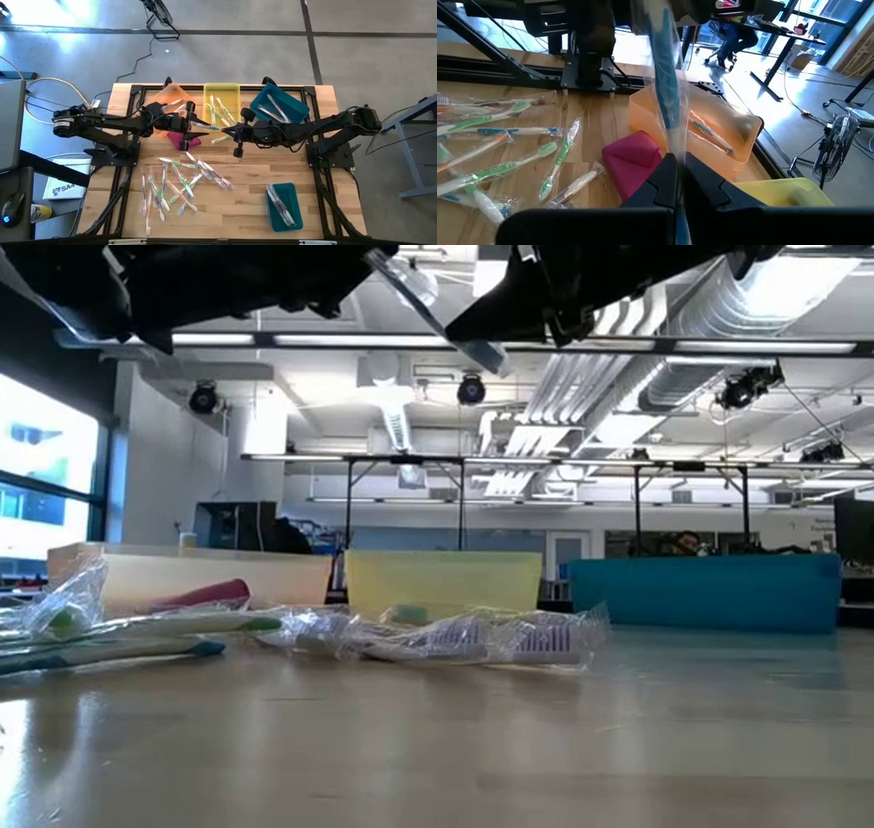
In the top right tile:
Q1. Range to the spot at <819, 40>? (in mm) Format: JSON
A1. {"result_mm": 2507}

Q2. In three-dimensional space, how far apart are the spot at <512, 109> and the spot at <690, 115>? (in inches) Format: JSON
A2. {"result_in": 14.9}

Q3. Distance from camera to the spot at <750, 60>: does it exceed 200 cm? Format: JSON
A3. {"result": true}

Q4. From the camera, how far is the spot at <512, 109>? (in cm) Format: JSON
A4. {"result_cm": 41.2}

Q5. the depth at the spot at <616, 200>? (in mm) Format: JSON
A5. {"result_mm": 334}

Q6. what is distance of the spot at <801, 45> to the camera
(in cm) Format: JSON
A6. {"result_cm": 382.7}

